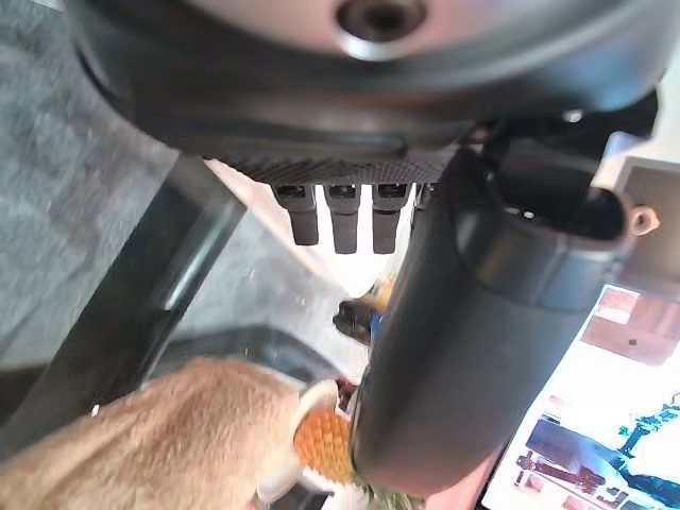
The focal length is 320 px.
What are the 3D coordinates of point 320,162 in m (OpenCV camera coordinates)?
(-0.008, -0.024, 0.072)

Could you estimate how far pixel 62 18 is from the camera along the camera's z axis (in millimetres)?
180

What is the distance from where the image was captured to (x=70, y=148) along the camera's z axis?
0.21m

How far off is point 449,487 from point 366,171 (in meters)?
0.09

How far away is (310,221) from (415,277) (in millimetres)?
97

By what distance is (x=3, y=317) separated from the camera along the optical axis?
20.3 cm

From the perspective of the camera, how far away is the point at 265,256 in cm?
39.2

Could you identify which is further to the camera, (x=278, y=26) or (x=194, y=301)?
(x=194, y=301)

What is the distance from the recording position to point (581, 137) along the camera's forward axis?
0.05 metres

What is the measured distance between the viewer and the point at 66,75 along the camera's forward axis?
0.628 feet

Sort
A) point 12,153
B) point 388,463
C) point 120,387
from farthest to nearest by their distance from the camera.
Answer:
1. point 120,387
2. point 12,153
3. point 388,463

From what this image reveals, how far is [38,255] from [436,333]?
0.27 m

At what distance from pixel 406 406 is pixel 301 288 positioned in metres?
0.40

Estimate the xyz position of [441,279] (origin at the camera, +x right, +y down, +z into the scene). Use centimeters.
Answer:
(1.7, 0.2, 6.3)

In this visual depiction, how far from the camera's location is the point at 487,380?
67 mm

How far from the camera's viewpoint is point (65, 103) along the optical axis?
195 millimetres

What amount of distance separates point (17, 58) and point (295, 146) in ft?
0.73

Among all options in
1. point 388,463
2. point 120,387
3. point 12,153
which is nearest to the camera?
point 388,463

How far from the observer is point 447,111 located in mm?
53

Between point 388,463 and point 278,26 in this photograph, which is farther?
point 388,463

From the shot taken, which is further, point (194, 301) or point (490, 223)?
point (194, 301)

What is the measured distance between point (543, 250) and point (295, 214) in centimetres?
11.7

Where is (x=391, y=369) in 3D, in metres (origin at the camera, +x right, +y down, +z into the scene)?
(0.008, 0.025, 0.078)
